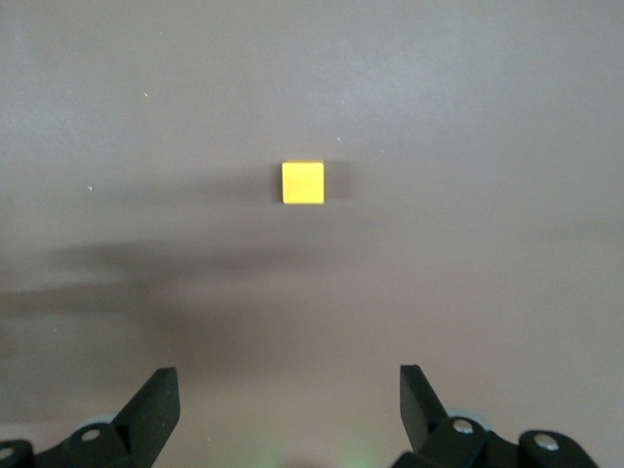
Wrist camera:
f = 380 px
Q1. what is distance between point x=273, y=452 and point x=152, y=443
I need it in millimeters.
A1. ~591 mm

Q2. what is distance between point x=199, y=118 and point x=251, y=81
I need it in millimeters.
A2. ~82 mm

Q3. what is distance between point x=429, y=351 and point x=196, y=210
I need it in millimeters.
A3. ~401 mm

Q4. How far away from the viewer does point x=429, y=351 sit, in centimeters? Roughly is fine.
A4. ~57 cm

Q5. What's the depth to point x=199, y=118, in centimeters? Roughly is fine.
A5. ~49 cm

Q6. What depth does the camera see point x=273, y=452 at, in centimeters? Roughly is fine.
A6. ~64 cm

